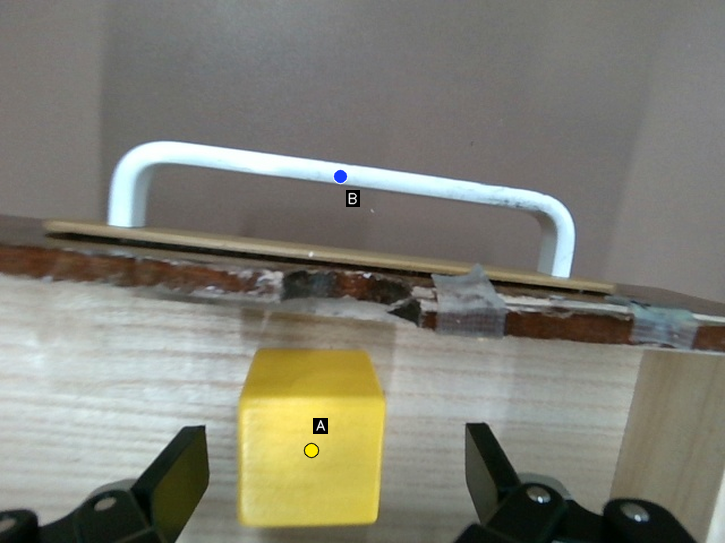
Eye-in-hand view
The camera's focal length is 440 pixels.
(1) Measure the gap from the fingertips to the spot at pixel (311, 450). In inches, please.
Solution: 1.0 inches
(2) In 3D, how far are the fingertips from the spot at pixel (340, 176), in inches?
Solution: 3.7 inches
